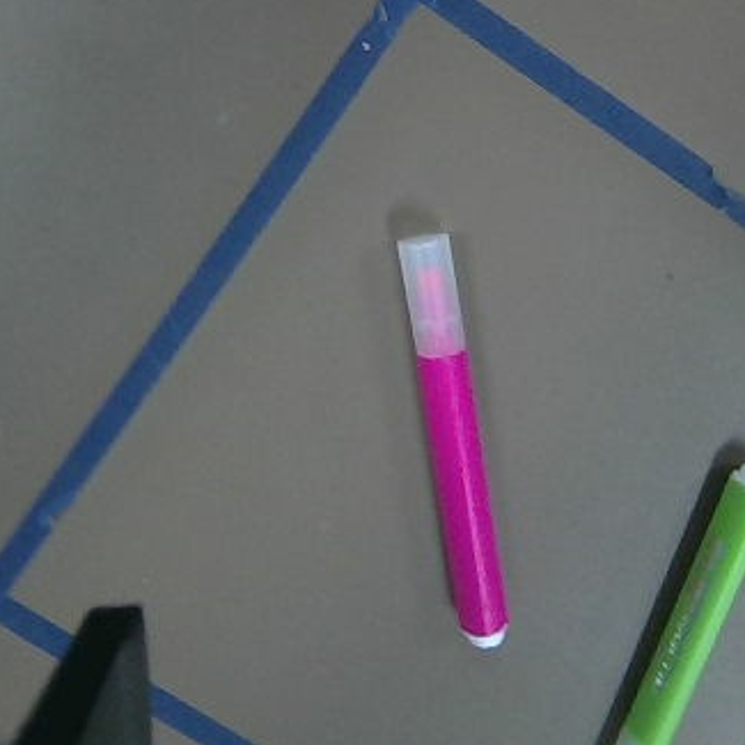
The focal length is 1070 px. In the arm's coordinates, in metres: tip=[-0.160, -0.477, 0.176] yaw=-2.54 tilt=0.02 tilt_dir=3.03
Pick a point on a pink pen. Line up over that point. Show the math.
Pink pen: at (459, 471)
Going straight down, the gripper lands at: (418, 364)
Gap right in the image ≈ 0.012 m
Gap up in the image ≈ -0.034 m
Image right, in the arm's axes = (cos(yaw), sin(yaw)) = (cos(-2.54), sin(-2.54)) = (-0.824, -0.566)
Image up, in the arm's axes = (-sin(yaw), cos(yaw)) = (0.566, -0.824)
Move = gap right × image right + gap up × image up = 0.012 × (-0.824, -0.566) + (-0.034) × (0.566, -0.824) = (-0.029, 0.021) m
Goal = tip + move = (-0.160, -0.477) + (-0.029, 0.021) = (-0.189, -0.456) m
Length of the move = √((-0.029)² + 0.021²) = 0.036 m
Lined up before moving (within 0.02 m)? 0.036 ≥ 0.02, so no
